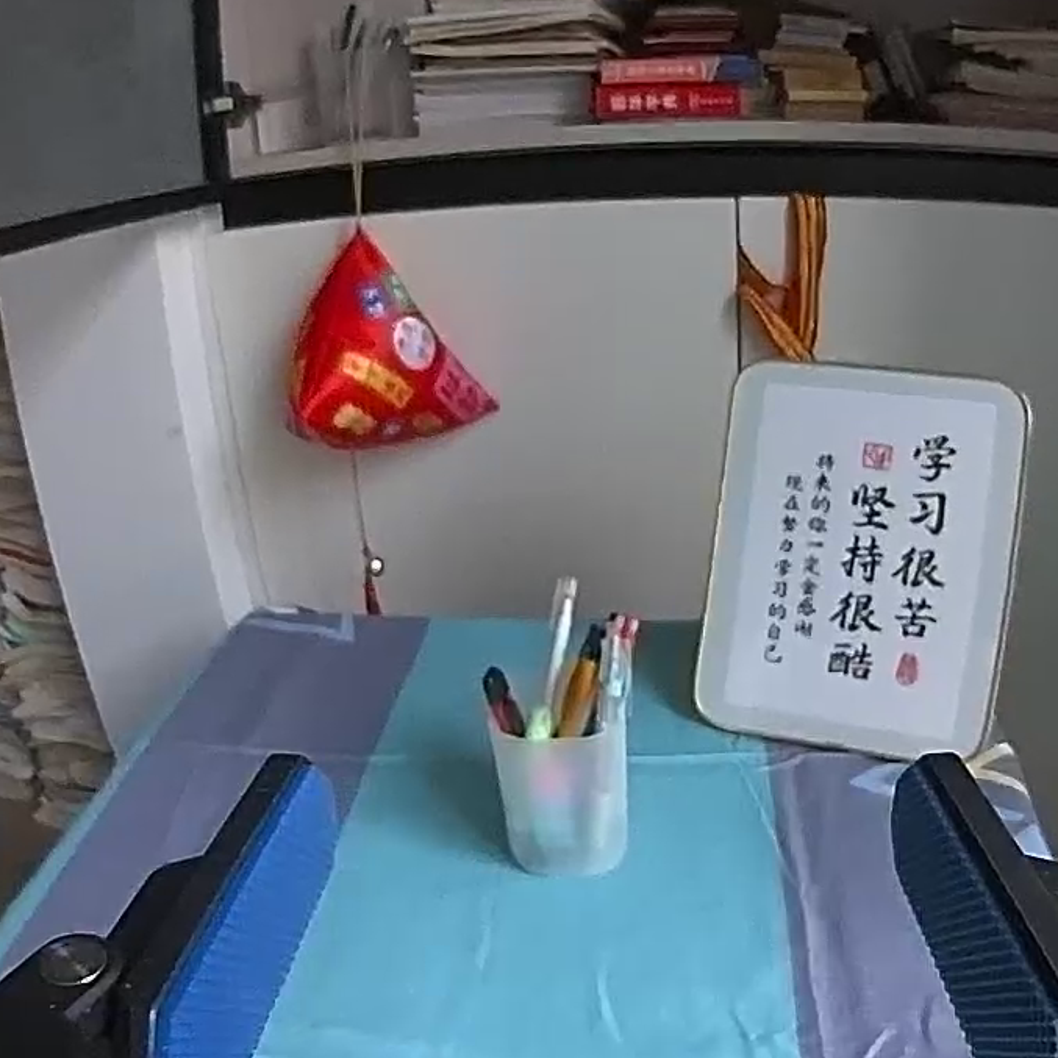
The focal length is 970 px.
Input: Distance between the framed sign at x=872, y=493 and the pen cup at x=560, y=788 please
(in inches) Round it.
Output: 10 in.
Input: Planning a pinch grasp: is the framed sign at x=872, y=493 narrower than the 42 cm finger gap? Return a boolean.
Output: True
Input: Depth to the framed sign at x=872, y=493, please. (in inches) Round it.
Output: 23 in.
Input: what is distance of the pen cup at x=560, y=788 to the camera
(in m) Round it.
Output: 0.47 m.
